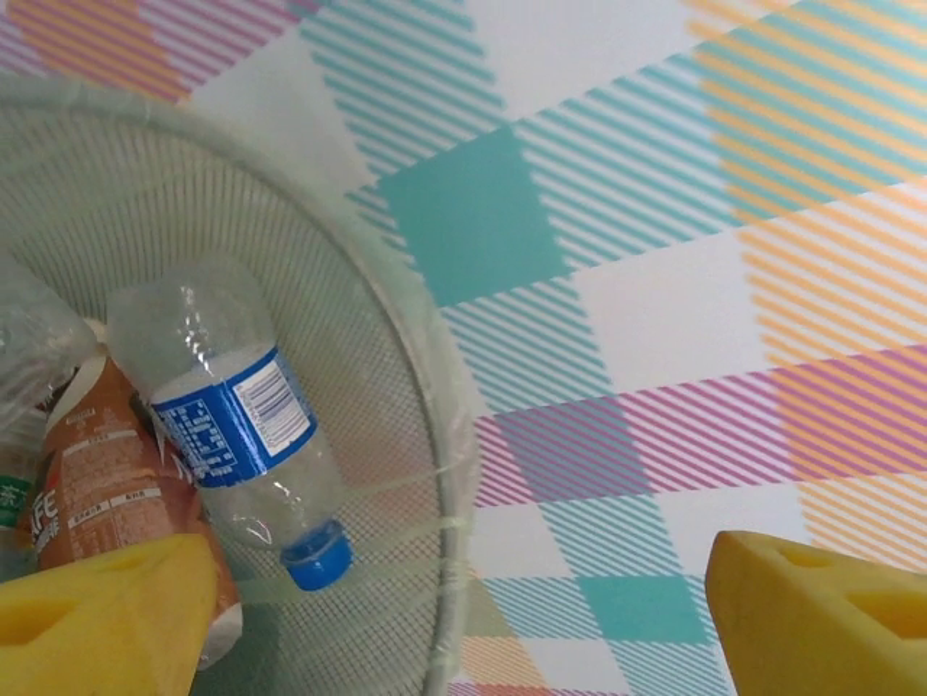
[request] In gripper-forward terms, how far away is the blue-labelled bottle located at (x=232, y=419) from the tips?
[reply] 12.1 centimetres.
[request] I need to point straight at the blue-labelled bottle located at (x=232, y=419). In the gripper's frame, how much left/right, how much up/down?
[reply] 8.8 centimetres left / 5.1 centimetres down.
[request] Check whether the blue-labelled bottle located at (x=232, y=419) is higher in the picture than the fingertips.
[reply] Yes.
